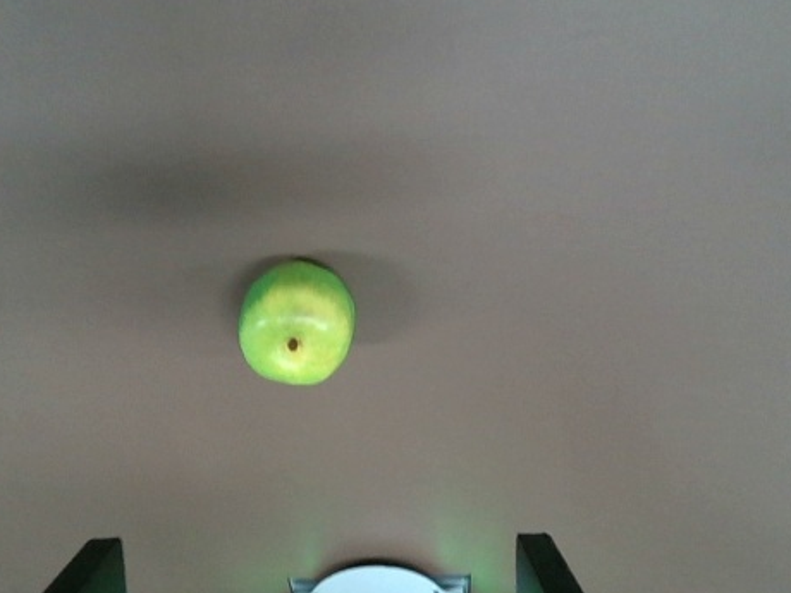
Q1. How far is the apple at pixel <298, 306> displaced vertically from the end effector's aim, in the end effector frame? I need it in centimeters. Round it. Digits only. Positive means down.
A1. -3

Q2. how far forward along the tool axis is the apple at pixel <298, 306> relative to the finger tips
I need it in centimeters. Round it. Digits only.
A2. 26

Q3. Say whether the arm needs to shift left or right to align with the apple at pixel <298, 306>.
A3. left

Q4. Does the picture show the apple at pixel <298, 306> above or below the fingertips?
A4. above

